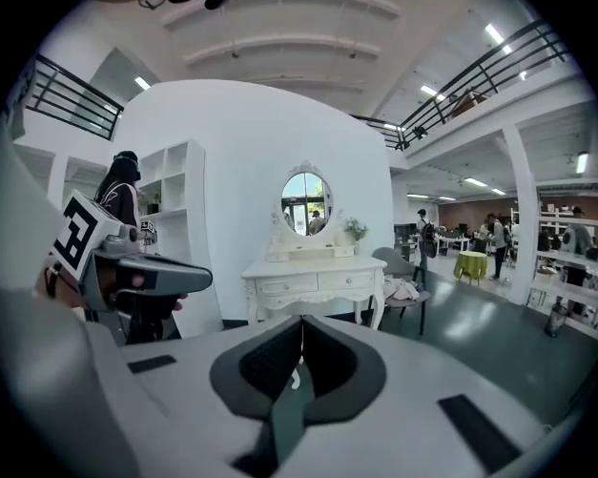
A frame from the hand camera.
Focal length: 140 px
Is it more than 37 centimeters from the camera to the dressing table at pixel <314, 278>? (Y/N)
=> Y
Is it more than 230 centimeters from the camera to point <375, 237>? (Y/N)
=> N
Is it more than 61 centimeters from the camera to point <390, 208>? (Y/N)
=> Y
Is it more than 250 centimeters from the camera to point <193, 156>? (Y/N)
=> N
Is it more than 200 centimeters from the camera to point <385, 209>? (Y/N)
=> N
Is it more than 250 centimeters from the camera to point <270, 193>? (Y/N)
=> N
